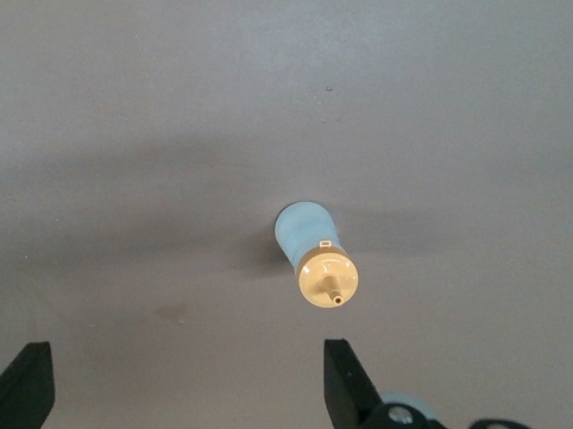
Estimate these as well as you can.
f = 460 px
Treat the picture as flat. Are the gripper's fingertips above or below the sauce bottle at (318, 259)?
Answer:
Below.
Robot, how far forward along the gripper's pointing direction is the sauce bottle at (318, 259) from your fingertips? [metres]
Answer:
0.239 metres.
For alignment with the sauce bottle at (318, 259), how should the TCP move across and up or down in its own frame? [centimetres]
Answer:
Right: 9.9 centimetres, then down: 4.0 centimetres.
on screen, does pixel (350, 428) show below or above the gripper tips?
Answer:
Below.
